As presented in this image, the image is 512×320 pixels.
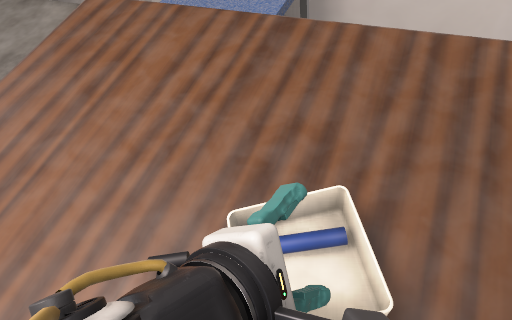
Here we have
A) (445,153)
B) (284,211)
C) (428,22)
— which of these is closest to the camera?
(284,211)

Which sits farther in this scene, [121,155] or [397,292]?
[121,155]

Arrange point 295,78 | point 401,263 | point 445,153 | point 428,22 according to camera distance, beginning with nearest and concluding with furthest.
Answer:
point 401,263, point 445,153, point 295,78, point 428,22

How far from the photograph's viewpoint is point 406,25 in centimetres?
165.6

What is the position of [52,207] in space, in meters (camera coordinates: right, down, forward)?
(-0.269, 0.063, 0.481)

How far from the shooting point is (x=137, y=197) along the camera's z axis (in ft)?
1.549

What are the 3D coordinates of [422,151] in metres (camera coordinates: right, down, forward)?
(0.209, -0.011, 0.456)

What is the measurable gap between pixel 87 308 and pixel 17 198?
44.5cm

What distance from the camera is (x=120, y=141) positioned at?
0.533 meters

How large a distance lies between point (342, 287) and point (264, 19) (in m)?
0.488

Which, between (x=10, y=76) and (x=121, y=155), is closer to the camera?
(x=121, y=155)

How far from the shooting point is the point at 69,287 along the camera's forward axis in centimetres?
15.1

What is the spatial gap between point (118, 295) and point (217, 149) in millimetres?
216

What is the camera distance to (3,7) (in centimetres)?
244.5

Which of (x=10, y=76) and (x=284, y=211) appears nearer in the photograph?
(x=284, y=211)

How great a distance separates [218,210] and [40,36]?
227.9cm

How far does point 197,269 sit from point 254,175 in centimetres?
29.3

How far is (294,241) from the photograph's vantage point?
15.17 inches

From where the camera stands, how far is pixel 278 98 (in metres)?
0.542

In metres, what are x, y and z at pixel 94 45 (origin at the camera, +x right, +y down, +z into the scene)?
(-0.304, -0.215, 0.683)

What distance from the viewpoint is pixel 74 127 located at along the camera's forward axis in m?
0.563

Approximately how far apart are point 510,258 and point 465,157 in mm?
127

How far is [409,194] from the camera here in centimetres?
42.5
